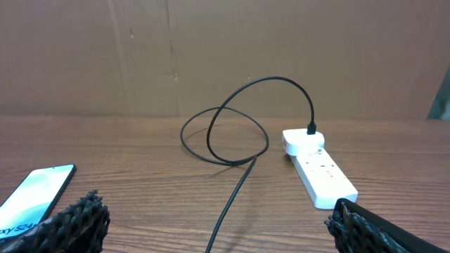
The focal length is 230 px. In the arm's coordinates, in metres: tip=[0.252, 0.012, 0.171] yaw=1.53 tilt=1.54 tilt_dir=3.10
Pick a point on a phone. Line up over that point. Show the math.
Phone: at (29, 204)
Where the gripper would land: below the picture
Offset right in the picture ≈ -0.296 m
Offset up in the picture ≈ 0.178 m
Picture right, in the arm's axes = (cos(yaw), sin(yaw)) = (cos(1.53), sin(1.53)) = (0.041, 0.999)
Picture up, in the arm's axes = (-sin(yaw), cos(yaw)) = (-0.999, 0.041)
Move = offset right × picture right + offset up × picture up = -0.296 × (0.041, 0.999) + 0.178 × (-0.999, 0.041) = (-0.190, -0.288) m
Target = tip + move = (0.252, 0.012) + (-0.190, -0.288) = (0.062, -0.276) m
Distance to move = √((-0.190)² + (-0.288)²) = 0.345 m
Lined up already (within 0.02 m)? 0.345 ≥ 0.02, so no
